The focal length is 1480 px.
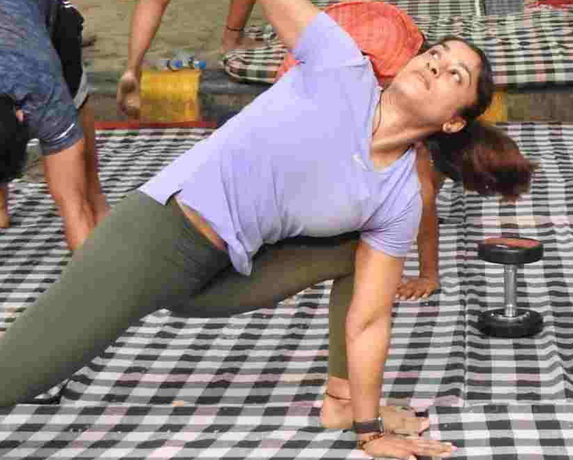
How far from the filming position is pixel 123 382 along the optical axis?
366 cm

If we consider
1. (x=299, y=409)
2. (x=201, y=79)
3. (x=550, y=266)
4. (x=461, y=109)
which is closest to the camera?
(x=461, y=109)

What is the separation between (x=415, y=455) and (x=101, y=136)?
121 inches

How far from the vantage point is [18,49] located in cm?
379

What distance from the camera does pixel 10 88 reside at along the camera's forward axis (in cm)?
372

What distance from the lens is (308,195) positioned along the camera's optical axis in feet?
9.72

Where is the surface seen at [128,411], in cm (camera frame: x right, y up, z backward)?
(-37, -43, -349)

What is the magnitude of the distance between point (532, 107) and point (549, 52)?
0.26m

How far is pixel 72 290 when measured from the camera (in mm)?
2947

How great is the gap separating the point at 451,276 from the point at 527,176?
131 centimetres

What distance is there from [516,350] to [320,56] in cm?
114

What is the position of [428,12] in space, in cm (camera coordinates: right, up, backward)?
(66, 100, -677)

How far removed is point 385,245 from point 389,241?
0.04ft

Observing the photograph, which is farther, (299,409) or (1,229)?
(1,229)

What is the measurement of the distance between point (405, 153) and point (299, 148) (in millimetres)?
229

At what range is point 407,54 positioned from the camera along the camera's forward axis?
11.3 ft

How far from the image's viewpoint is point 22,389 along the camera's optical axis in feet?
9.74

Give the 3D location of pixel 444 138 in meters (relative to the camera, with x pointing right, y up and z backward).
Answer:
(0.32, 0.19, -2.99)

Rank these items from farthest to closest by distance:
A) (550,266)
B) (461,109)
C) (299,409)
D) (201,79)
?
(201,79), (550,266), (299,409), (461,109)

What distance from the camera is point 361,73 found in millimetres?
2947

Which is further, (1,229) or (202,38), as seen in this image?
(202,38)

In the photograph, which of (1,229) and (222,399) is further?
(1,229)

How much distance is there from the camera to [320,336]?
12.8 ft
